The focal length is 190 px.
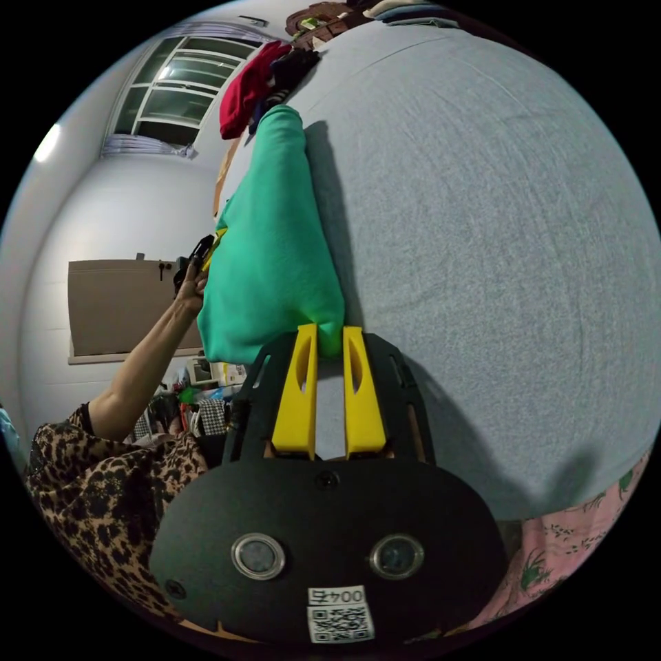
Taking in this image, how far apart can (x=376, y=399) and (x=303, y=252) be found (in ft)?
0.435

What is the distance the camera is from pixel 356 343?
106mm

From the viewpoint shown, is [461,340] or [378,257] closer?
[461,340]

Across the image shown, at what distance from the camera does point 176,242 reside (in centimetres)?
173.4

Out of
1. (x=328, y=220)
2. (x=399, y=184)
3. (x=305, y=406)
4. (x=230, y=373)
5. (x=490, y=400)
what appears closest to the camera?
(x=305, y=406)

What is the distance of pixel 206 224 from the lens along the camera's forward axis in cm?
196.6

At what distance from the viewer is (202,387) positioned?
1.405 meters

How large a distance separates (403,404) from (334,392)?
125 mm

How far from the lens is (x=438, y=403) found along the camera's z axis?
12.3cm

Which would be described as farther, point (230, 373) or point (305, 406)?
point (230, 373)

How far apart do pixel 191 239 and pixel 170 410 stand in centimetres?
199.0

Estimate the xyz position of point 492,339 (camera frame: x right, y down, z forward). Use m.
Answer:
(0.102, 0.002, 0.098)

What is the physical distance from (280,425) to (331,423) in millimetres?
146

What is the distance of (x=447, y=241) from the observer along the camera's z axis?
11.3 centimetres

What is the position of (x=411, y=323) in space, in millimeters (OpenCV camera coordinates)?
(59, -10, 138)

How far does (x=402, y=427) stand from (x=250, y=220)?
8.80 inches

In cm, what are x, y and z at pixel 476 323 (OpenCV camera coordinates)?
(9.3, -0.9, 10.5)

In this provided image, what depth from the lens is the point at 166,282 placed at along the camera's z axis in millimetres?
1355

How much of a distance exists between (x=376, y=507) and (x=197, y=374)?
6.293 ft

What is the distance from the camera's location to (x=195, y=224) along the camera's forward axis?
1881 millimetres

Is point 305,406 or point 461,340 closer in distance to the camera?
point 305,406

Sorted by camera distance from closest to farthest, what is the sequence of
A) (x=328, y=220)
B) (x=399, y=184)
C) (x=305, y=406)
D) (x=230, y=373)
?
(x=305, y=406)
(x=399, y=184)
(x=328, y=220)
(x=230, y=373)

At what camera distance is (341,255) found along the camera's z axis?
18.0 centimetres
